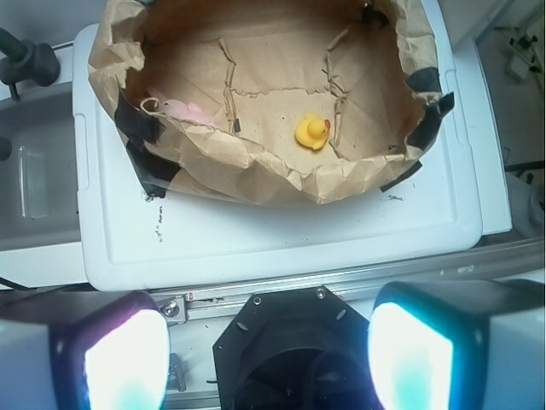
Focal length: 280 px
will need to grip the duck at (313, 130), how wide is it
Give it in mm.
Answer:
31 millimeters
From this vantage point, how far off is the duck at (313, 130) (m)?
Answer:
0.267 meters
